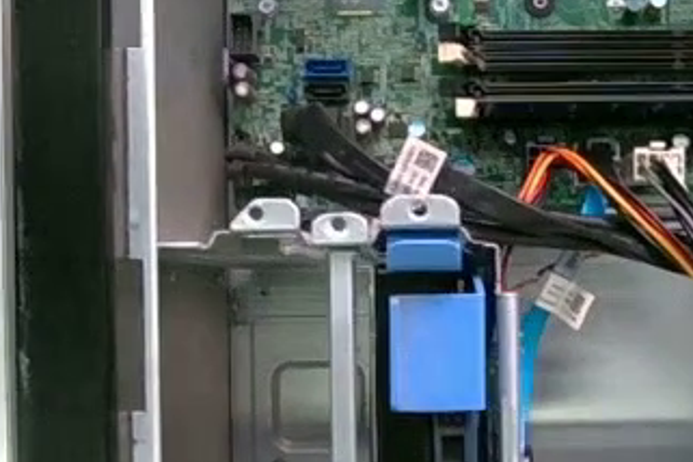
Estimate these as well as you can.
Question: How far is the blue block at pixel x=437, y=348 from me, looking through this camera? In millimetres, please.
Answer: 191 mm from the camera.

Question: In the real world, how wide is the blue block at pixel x=437, y=348? In millimetres, please.
Answer: Maybe 21 mm.

